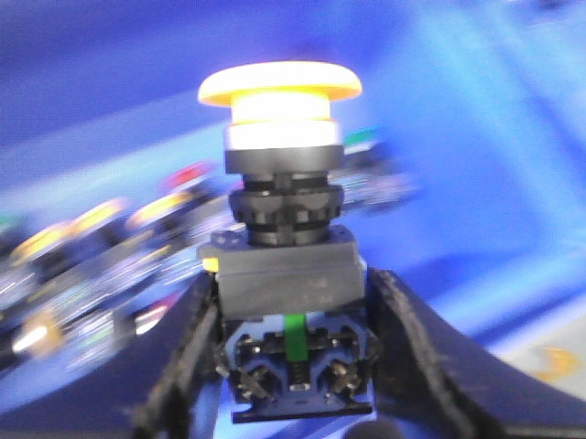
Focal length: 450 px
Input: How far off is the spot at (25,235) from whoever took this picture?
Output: ~39.5 centimetres
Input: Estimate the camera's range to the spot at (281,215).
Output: ~10.2 centimetres
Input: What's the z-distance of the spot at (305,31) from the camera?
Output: ~45.1 centimetres
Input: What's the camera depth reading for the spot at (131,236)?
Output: ~39.5 centimetres
